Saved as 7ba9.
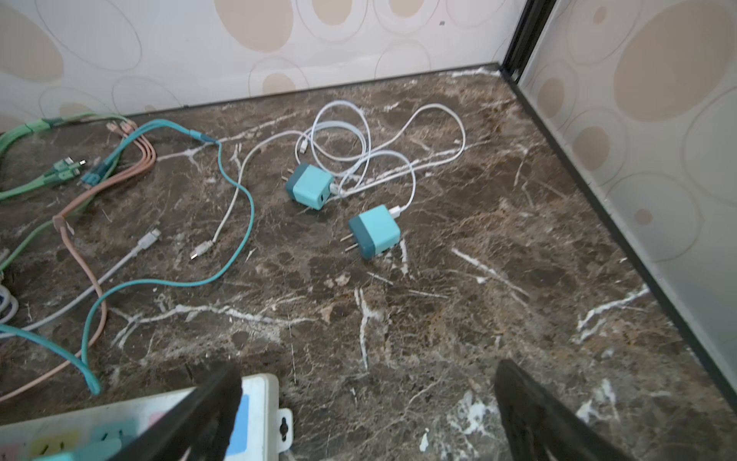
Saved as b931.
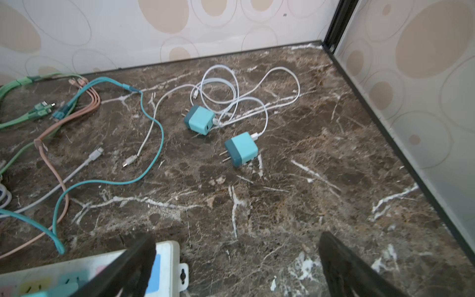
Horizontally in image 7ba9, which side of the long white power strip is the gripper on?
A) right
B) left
A
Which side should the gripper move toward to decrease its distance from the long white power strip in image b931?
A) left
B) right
A
